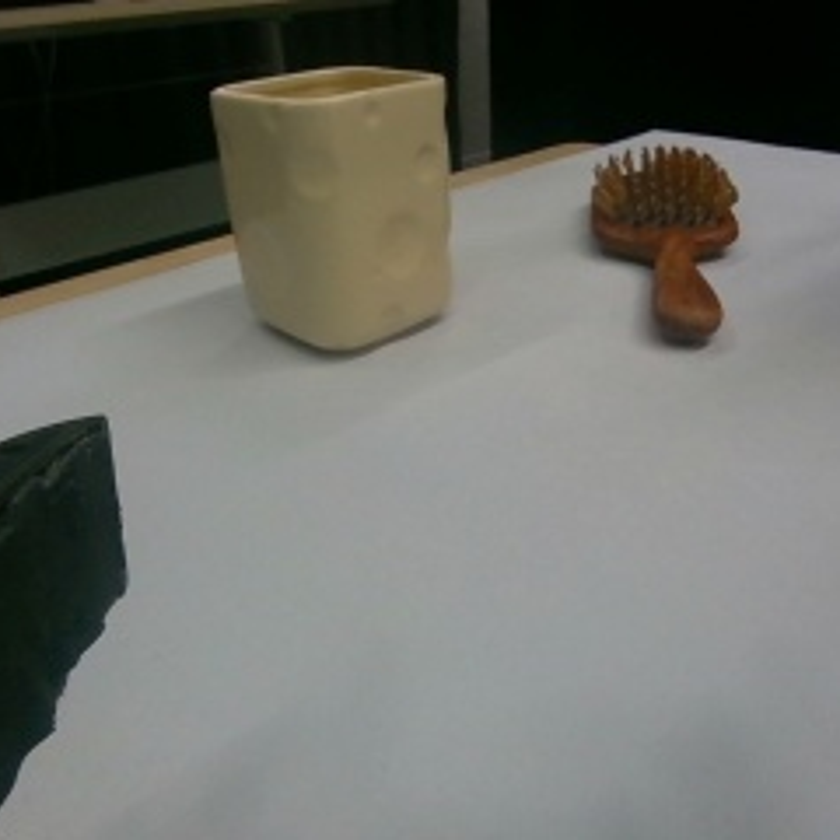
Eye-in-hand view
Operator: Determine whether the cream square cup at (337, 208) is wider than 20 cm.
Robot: No
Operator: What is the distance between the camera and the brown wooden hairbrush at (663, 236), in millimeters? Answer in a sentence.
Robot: The z-distance from the camera to the brown wooden hairbrush at (663, 236) is 414 mm.
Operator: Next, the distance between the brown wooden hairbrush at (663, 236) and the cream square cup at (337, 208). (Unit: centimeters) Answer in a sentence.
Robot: As the crow flies, the brown wooden hairbrush at (663, 236) to the cream square cup at (337, 208) is 20 cm.
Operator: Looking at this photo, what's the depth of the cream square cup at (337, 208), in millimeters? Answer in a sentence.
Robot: Measured from the camera, the cream square cup at (337, 208) is 306 mm away.
